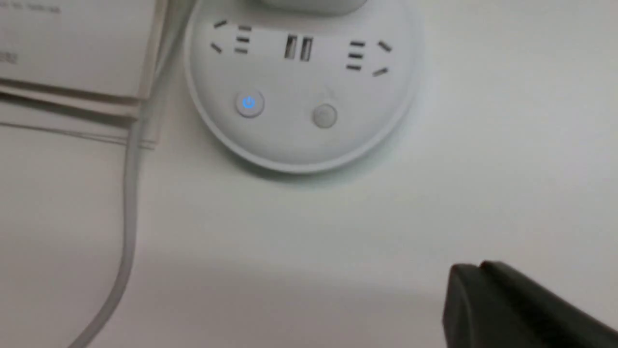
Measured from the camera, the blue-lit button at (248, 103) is 240 millimeters away.
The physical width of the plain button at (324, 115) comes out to 13 millimeters.
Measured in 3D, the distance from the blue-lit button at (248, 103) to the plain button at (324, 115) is 42 millimeters.
